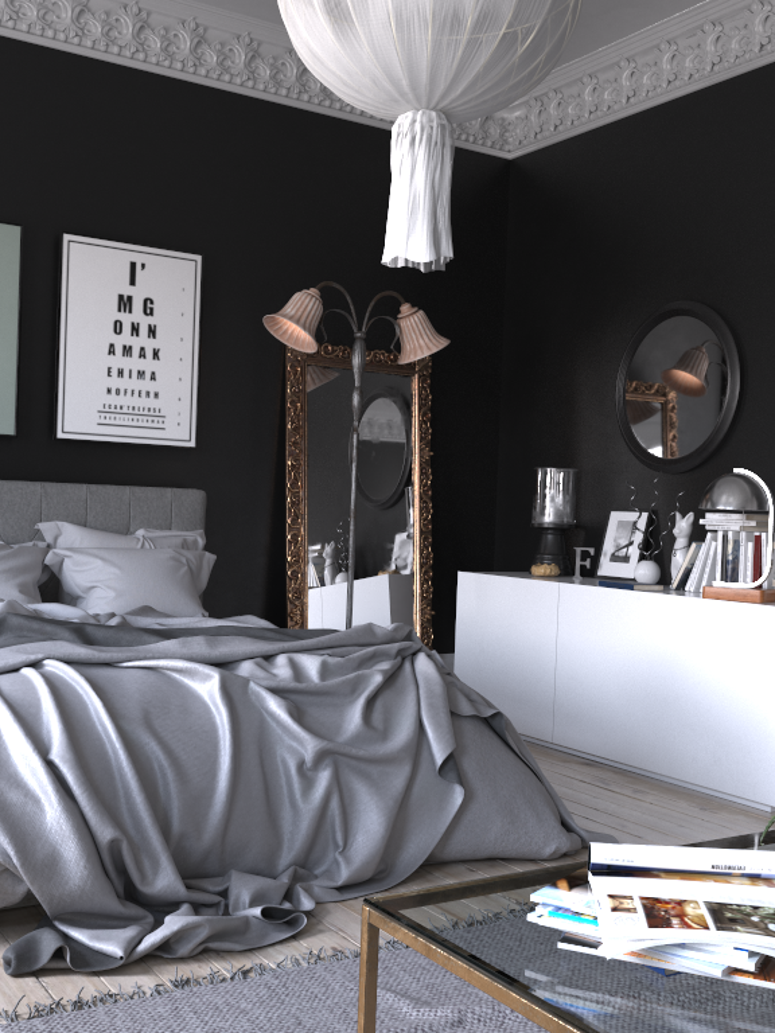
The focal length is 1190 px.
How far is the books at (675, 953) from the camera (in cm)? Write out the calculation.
Edges: (529, 917), (756, 966)
Physical size ≈ 35.4 cm
Size in pixels = √((756 - 529)² + (966 - 917)²) = 232 px
Depth = focal length × physical size / size in pixels = 1190 × 35.4 / 232 = 181.6 cm
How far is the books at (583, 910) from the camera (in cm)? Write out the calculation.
Edges: (532, 893), (711, 942)
Physical size ≈ 28.7 cm
Size in pixels = √((711 - 532)² + (942 - 893)²) = 186 px
Depth = focal length × physical size / size in pixels = 1190 × 28.7 / 186 = 183.6 cm
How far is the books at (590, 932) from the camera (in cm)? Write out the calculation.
Edges: (529, 913), (753, 967)
Physical size ≈ 35.3 cm
Size in pixels = √((753 - 529)² + (967 - 913)²) = 230 px
Depth = focal length × physical size / size in pixels = 1190 × 35.3 / 230 = 182.6 cm
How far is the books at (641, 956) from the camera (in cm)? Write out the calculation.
Edges: (527, 915), (725, 978)
Physical size ≈ 31.8 cm
Size in pixels = √((725 - 527)² + (978 - 915)²) = 208 px
Depth = focal length × physical size / size in pixels = 1190 × 31.8 / 208 = 181.9 cm
